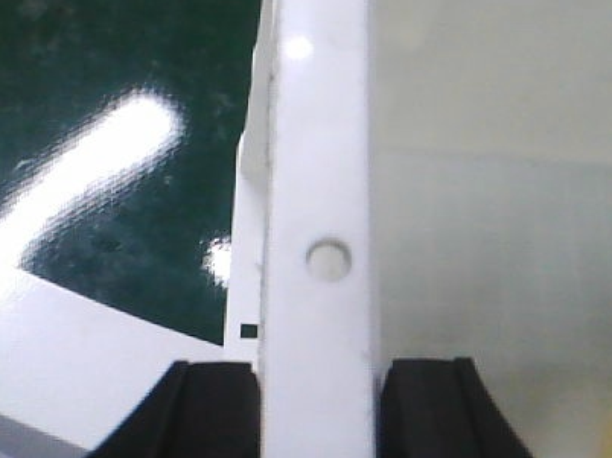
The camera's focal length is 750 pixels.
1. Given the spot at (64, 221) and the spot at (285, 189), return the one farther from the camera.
the spot at (64, 221)
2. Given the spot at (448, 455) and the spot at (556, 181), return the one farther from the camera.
the spot at (556, 181)
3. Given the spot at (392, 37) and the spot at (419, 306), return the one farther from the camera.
the spot at (419, 306)
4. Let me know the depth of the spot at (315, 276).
about 95 mm
